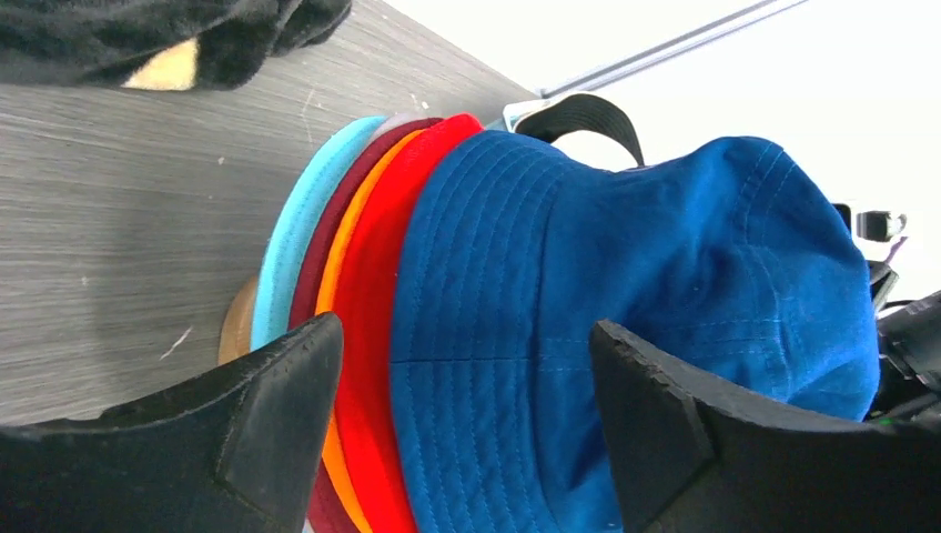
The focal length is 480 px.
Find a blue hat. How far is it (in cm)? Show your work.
Pixel: (694, 249)
Opposite edges: (393, 332), (874, 332)
Apparent size = 874 - 393 = 481 px
Physical size ≈ 16.1 cm
Depth = focal length · physical size / apparent size = 480 · 16.1 / 481 = 16.1 cm
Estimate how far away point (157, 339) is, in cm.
26.7
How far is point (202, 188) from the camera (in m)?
0.305
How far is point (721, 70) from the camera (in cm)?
73.8
